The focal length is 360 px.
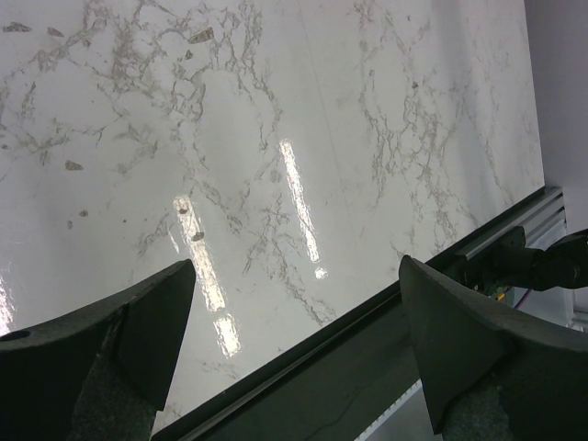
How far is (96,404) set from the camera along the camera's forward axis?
7.8 centimetres

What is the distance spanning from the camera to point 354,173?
0.403 m

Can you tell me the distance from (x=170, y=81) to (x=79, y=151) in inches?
3.49

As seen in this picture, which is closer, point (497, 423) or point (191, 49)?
point (497, 423)

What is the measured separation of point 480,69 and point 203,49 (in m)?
0.448

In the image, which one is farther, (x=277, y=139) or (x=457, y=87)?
(x=457, y=87)

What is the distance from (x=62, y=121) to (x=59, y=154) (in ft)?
0.075

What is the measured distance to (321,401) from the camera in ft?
1.247

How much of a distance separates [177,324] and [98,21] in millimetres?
244

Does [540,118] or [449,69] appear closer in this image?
[449,69]

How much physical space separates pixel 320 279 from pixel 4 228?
0.873ft

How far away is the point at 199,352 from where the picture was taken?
1.006 ft

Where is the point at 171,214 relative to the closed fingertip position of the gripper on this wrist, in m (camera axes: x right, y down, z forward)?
(-0.101, -0.025, 0.141)

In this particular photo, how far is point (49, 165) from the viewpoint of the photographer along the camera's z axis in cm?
24.2

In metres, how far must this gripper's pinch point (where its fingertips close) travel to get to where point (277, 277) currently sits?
0.204

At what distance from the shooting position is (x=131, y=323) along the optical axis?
0.094m

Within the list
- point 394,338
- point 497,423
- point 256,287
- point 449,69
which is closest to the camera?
point 497,423

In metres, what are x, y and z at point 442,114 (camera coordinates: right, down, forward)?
(0.199, -0.149, 0.497)

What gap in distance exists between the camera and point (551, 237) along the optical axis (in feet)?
2.361

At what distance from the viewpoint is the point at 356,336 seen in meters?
0.410

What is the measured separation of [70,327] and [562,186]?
2.963 ft

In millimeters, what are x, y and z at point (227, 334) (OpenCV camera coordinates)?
(-64, 101, 321)

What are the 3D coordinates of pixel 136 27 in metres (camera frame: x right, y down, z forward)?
(-0.124, -0.148, 0.271)

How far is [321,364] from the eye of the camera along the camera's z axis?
1.250ft

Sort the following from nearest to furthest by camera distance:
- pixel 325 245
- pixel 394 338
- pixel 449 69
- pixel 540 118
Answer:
pixel 325 245, pixel 394 338, pixel 449 69, pixel 540 118

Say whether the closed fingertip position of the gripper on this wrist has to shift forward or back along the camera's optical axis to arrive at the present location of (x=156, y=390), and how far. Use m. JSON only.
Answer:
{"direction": "back", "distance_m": 0.039}

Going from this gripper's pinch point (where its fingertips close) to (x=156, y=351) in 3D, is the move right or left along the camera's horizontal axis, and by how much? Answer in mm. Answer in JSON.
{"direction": "left", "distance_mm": 42}
